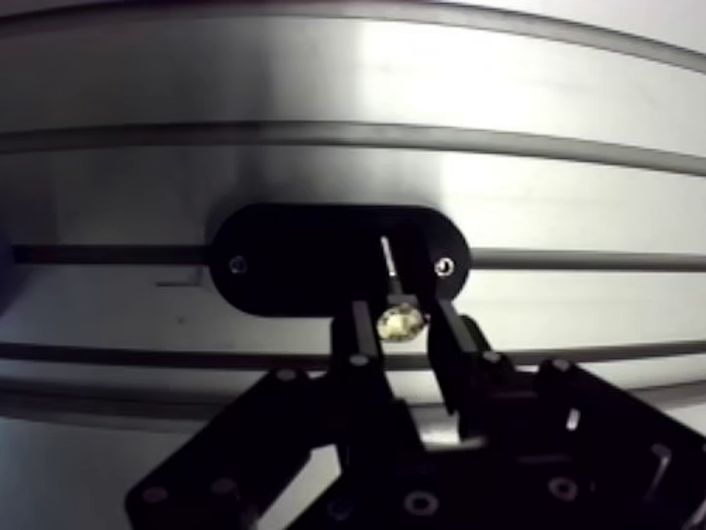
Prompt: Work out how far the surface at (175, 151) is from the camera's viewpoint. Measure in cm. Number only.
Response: 19.8

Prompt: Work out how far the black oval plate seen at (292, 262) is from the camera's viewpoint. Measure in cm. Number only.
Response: 20.7

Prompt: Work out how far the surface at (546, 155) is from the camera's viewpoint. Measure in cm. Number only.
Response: 21.9

